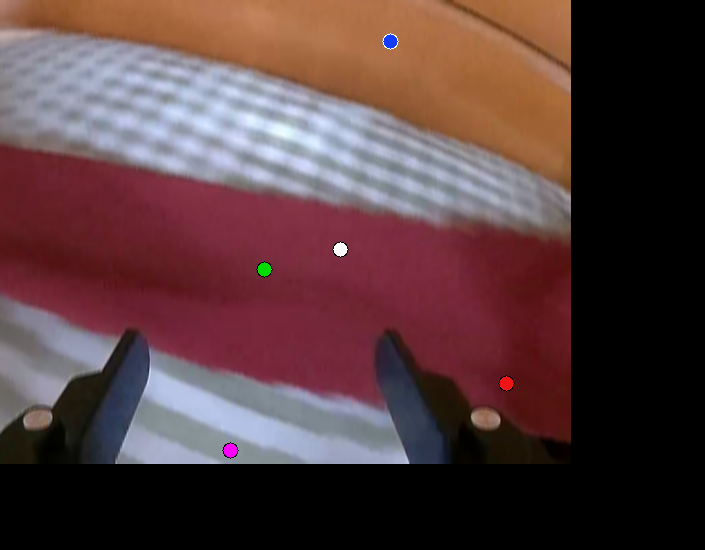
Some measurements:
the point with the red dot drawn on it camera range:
8.6 inches
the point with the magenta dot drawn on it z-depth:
6.4 inches
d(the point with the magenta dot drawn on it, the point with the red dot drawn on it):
6.6 inches
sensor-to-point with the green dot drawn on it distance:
9.6 inches
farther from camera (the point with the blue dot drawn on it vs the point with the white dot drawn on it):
the point with the blue dot drawn on it
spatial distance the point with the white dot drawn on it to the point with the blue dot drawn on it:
11.1 inches
